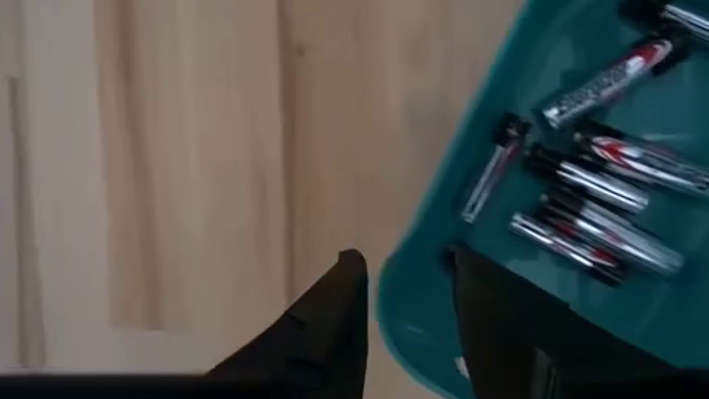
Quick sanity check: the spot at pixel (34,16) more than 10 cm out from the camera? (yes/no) yes
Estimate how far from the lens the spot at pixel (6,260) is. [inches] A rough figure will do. Roughly 10 in from the viewpoint.
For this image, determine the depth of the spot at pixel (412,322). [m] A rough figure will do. I'd say 0.15 m.
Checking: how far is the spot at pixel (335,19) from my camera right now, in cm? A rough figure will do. 19 cm, roughly.
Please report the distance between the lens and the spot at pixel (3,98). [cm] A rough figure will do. Depth: 24 cm.
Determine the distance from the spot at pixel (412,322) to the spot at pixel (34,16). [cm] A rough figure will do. ~23 cm
